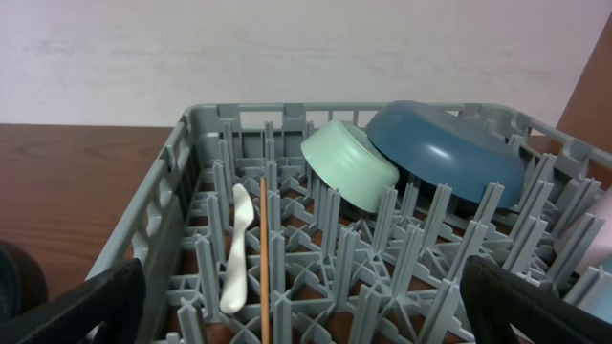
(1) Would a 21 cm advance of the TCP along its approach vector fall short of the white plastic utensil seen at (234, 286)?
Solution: no
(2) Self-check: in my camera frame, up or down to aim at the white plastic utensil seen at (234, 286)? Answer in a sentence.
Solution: Nudge it down.
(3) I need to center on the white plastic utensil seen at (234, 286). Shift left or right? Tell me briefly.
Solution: Looks like left.
